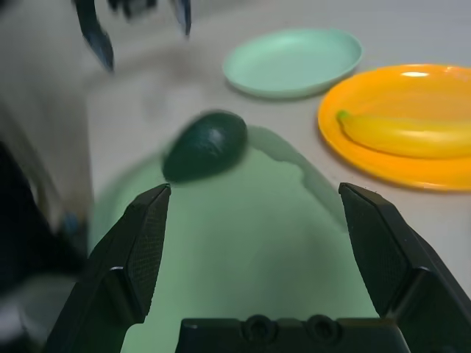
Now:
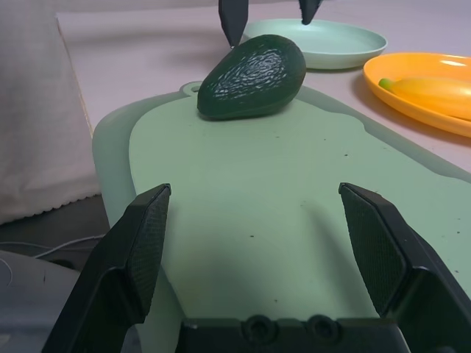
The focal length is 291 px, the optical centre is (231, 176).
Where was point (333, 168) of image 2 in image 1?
[262, 223]
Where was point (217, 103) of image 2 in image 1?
[182, 169]
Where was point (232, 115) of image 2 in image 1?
[196, 176]
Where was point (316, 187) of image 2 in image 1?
[244, 242]
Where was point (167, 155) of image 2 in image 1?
hidden
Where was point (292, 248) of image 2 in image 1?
[211, 298]
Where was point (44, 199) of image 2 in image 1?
hidden
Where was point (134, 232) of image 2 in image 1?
on the gripper
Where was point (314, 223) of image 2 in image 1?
[232, 276]
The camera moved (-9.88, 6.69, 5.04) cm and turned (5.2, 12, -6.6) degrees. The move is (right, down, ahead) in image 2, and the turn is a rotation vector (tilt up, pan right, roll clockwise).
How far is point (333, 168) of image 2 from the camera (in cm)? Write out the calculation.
Same point in image 1: (262, 223)
Lens distortion: small
With the camera's turn undone = (262, 223) rotated by (-5.2, -12, 6.6) degrees = (194, 251)
Disparity in x = 194 − 333 = -139 px
Pixels from centre = 194 − 231 = -37 px
Depth = (focal length × move right − pixels from centre × move ahead) ÷ disparity = (291 × (-9.88) − (-37) × 5.04) ÷ (-139) = (-2875.08 − (-186.48)) ÷ (-139) = -2688.6 ÷ (-139) = 19.3 cm
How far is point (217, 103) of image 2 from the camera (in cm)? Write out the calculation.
Same point in image 1: (182, 169)
Lens distortion: small
With the camera's turn undone = (182, 169) rotated by (-5.2, -12, 6.6) degrees = (116, 186)
Disparity in x = 116 − 217 = -101 px
Pixels from centre = 116 − 231 = -115 px
Depth = (focal length × move right − pixels from centre × move ahead) ÷ disparity = (291 × (-9.88) − (-115) × 5.04) ÷ (-101) = (-2875.08 − (-579.6)) ÷ (-101) = -2295.48 ÷ (-101) = 22.7 cm
